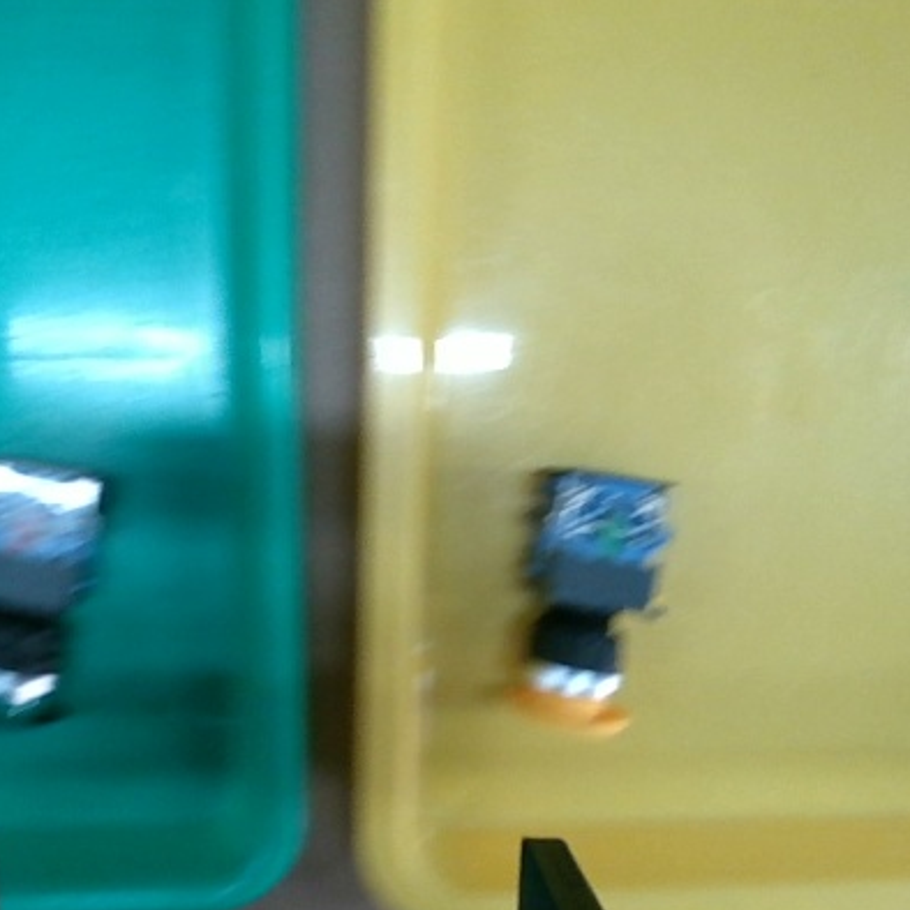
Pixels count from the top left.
Lining my fingers up with the yellow-capped button at 592,590 takes a sideways move of 0.09 m right.
The tool-frame vertical offset from the gripper line to the yellow-capped button at 592,590 comes out to 0.03 m up.
Relative to the camera, the yellow-capped button at 592,590 sits at a depth of 0.27 m.
